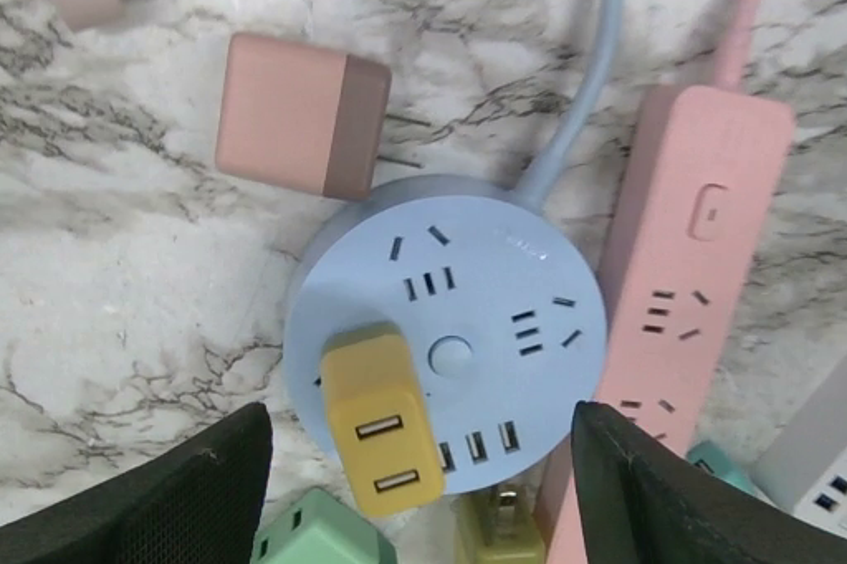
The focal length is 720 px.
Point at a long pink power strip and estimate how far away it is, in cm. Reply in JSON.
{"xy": [715, 133], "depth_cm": 22.6}
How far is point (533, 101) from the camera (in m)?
0.239
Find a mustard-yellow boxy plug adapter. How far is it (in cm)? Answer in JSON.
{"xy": [374, 401], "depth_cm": 18.8}
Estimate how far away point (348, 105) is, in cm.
20.4
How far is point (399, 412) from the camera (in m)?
0.190
